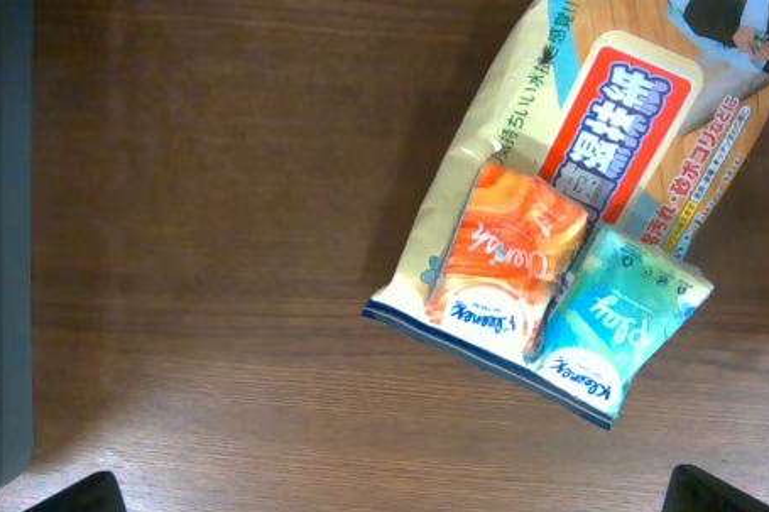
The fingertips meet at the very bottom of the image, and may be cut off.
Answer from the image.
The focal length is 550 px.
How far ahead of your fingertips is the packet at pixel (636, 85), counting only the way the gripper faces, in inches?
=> In the pointing direction, the distance still to close between the jaws and the packet at pixel (636, 85) is 7.4 inches.
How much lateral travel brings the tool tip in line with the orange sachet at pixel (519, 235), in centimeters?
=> Measured left/right from the fingertips, the orange sachet at pixel (519, 235) sits 5.3 centimeters right.
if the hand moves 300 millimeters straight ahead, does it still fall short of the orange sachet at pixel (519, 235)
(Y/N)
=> N
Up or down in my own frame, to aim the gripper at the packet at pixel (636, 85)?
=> For pointing at the packet at pixel (636, 85), the required vertical shift in the gripper's frame is up.
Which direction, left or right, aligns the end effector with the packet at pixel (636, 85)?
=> Horizontally, the packet at pixel (636, 85) is offset from the gripper to the right.
